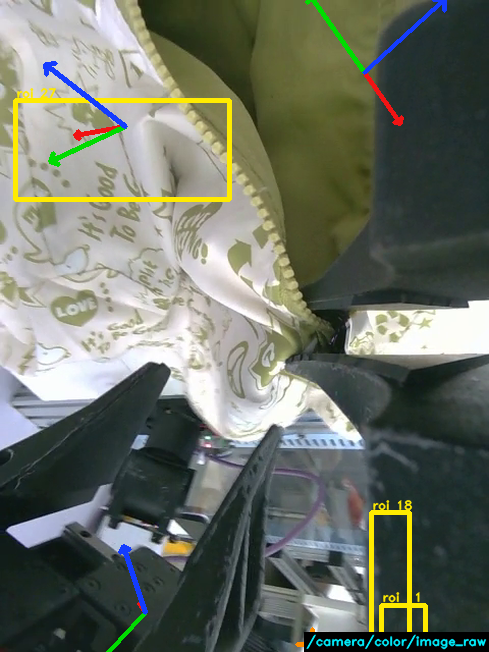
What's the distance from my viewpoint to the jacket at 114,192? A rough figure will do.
~0.22 meters
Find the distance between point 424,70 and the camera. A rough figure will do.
~0.03 meters
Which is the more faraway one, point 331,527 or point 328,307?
point 331,527
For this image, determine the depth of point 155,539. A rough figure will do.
~0.40 meters
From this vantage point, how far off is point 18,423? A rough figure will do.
~0.65 meters
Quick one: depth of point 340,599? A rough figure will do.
~0.94 meters
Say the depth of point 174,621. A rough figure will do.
~0.12 meters
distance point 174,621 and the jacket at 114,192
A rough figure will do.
~0.20 meters
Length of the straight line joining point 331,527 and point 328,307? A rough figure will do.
~0.71 meters
